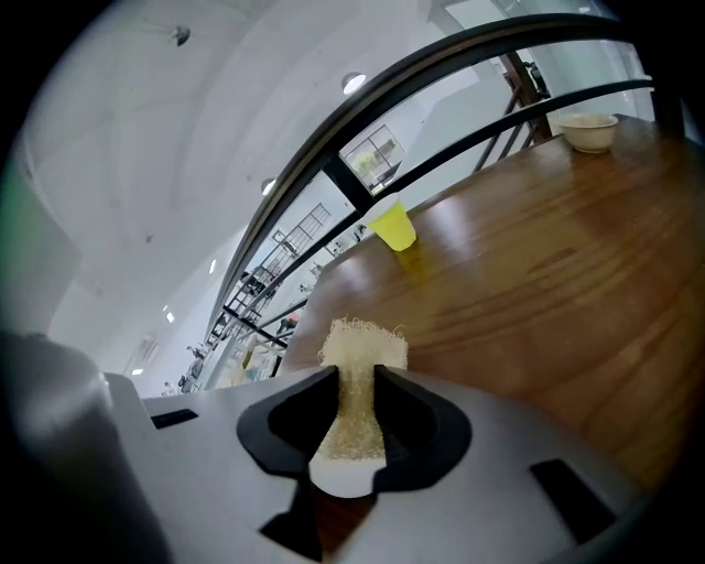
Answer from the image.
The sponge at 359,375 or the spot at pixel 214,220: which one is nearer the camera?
sponge at 359,375

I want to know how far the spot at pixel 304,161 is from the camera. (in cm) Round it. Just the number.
35

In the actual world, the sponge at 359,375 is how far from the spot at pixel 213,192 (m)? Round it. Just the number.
4.42

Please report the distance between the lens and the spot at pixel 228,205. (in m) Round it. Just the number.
3.11

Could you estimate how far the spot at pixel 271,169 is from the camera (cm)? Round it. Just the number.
336

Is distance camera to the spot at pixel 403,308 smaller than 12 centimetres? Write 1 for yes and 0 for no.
0

